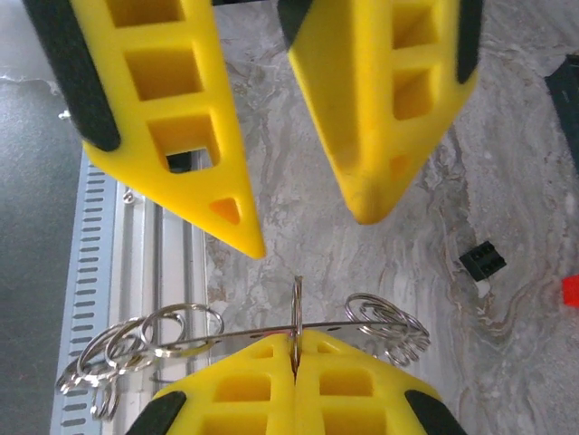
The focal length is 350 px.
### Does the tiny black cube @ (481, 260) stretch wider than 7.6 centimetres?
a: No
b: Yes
a

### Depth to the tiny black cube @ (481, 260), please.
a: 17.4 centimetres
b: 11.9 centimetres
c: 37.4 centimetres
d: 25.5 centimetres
c

